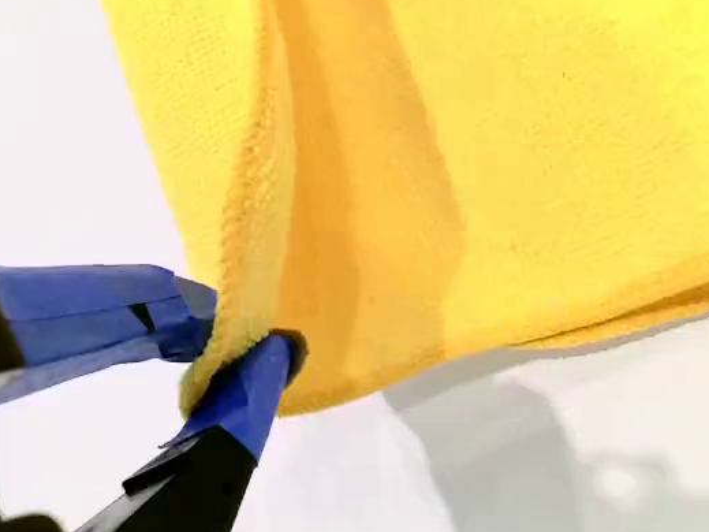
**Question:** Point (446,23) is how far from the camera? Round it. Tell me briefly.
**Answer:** Maybe 0.18 m.

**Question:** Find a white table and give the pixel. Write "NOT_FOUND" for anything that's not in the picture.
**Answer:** (23,111)

